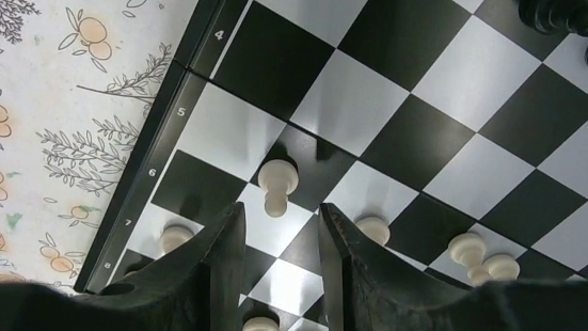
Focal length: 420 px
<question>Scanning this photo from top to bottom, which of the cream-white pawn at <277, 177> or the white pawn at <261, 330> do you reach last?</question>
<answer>the white pawn</answer>
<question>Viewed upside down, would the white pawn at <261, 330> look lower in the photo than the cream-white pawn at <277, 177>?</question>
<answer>no</answer>
